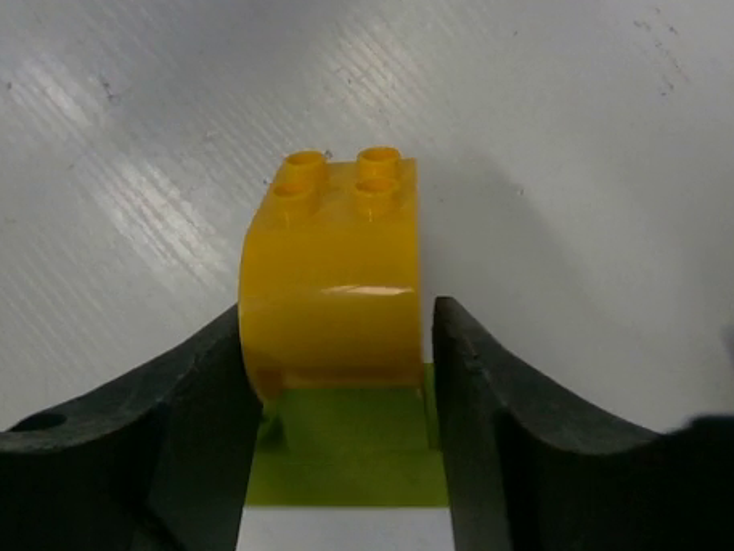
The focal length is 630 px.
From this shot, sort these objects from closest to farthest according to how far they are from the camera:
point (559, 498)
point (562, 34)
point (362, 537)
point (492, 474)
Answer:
point (559, 498) → point (492, 474) → point (562, 34) → point (362, 537)

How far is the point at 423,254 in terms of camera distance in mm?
206

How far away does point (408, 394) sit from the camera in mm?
132

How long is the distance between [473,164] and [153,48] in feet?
0.365

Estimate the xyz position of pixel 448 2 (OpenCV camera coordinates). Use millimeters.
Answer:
(26, -87, 196)

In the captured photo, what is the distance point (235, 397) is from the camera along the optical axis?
11.7cm

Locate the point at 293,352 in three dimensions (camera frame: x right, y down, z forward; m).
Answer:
(-0.014, 0.015, 0.122)

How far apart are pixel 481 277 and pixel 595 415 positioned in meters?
0.127

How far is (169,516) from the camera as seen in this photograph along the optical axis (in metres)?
0.083

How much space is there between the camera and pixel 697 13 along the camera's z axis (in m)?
0.193

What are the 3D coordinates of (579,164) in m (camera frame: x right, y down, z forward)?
(0.068, -0.036, 0.200)

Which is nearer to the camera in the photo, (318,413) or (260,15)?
(318,413)

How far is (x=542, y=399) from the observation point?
8.6 centimetres

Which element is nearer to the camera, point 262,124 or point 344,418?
point 344,418

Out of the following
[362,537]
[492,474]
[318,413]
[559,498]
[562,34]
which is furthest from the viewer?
[362,537]

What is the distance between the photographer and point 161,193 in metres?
0.208

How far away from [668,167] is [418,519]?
0.142 meters

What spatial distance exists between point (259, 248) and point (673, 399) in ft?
0.508

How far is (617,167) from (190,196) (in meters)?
0.139

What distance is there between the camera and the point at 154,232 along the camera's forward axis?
20.9 cm

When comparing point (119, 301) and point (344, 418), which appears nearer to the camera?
point (344, 418)

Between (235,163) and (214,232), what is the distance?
0.024 meters

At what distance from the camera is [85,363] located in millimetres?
216
